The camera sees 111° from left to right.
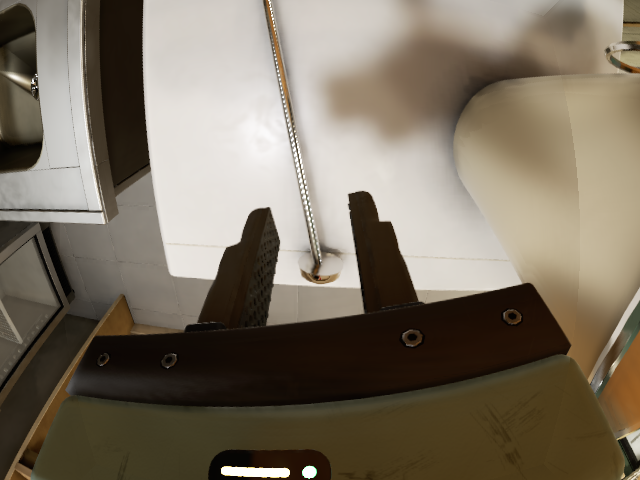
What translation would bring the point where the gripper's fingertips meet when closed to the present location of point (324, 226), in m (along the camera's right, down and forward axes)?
(0.008, -0.005, 0.210)

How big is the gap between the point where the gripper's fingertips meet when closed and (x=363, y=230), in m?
0.041

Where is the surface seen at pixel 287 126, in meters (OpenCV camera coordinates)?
(-0.030, -0.105, 0.292)

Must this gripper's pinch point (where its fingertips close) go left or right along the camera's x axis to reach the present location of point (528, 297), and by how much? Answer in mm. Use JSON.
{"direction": "right", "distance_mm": 47}

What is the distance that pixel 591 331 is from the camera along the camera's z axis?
0.307ft

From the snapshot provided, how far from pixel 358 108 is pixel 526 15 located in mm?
214

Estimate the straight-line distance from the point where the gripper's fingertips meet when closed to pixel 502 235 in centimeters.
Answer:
13.9

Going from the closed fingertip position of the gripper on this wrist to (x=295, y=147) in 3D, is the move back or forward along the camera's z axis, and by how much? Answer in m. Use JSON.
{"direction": "forward", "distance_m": 0.148}

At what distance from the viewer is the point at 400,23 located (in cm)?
25.7

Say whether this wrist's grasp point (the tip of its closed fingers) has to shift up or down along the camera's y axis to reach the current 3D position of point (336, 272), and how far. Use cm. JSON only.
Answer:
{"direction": "down", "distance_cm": 4.4}

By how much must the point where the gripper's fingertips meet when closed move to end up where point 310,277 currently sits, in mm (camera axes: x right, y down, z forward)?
(-6, 49, 187)

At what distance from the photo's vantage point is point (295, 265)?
0.388m

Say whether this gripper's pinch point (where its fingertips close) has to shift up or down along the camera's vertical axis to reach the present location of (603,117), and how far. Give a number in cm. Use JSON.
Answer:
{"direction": "up", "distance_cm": 4.6}

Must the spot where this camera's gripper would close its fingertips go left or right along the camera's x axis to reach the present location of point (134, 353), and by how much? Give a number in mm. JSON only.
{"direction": "left", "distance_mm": 40}

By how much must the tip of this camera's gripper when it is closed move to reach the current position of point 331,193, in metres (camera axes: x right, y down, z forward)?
(0.015, -0.039, 0.191)

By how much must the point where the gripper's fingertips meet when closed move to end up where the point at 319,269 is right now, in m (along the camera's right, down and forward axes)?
(0.003, 0.041, 0.192)

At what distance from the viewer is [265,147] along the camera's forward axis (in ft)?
1.050

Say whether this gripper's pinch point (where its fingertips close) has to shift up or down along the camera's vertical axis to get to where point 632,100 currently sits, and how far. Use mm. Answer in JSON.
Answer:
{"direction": "up", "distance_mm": 52}

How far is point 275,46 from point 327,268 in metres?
0.226

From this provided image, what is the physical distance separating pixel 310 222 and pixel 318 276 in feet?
0.181
